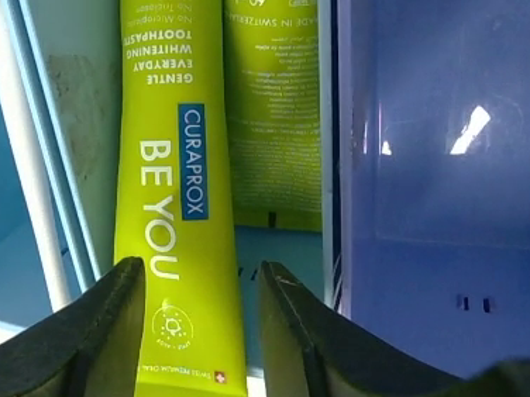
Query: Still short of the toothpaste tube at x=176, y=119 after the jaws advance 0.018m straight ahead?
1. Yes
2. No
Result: 1
